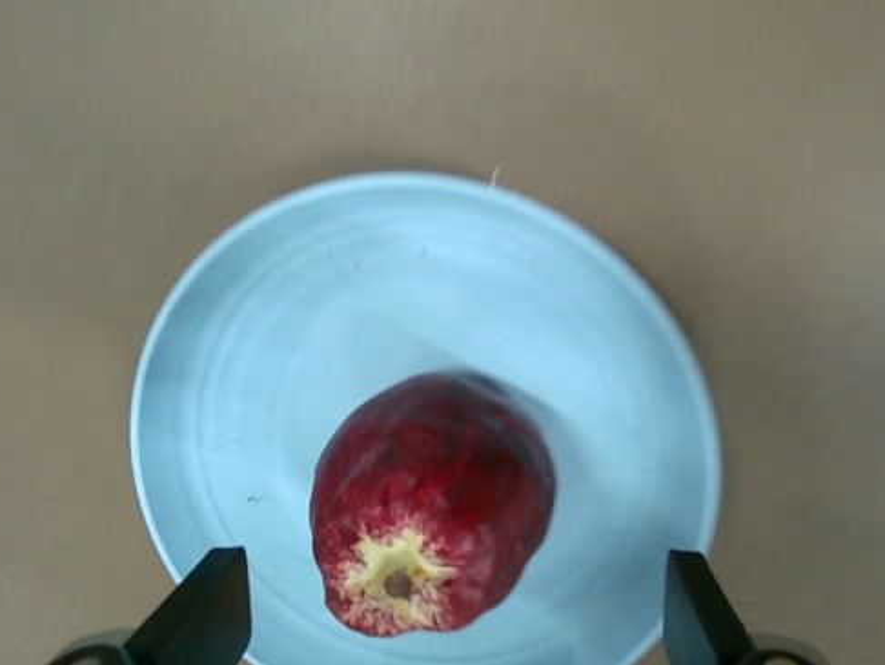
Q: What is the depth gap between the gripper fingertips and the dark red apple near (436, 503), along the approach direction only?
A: about 1.1 centimetres
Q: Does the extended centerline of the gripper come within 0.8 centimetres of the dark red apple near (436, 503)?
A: no
